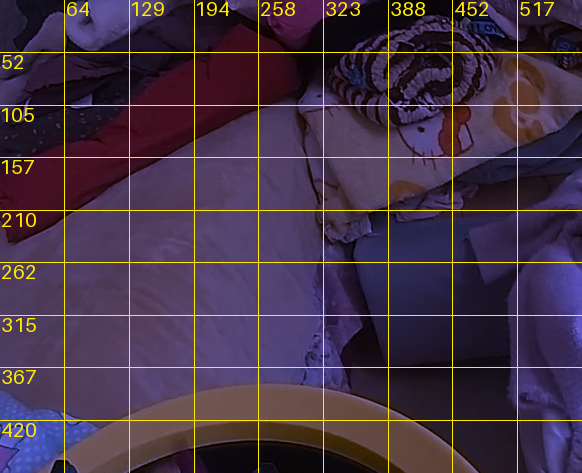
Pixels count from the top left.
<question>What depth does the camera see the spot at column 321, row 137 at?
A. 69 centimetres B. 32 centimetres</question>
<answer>A</answer>
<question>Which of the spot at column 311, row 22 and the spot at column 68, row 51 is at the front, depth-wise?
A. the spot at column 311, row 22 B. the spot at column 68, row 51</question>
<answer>A</answer>
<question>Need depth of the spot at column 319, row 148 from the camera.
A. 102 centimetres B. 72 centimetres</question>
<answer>B</answer>
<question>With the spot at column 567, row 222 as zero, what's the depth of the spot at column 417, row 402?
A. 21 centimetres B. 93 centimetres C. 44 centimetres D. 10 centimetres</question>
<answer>A</answer>
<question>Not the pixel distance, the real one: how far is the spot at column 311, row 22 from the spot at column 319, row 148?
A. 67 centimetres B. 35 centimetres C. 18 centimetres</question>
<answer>C</answer>
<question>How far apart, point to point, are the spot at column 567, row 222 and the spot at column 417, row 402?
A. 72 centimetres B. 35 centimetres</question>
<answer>B</answer>
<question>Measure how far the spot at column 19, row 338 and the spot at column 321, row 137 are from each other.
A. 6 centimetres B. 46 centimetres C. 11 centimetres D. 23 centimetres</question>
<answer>B</answer>
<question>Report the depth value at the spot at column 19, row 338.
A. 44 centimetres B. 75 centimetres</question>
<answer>A</answer>
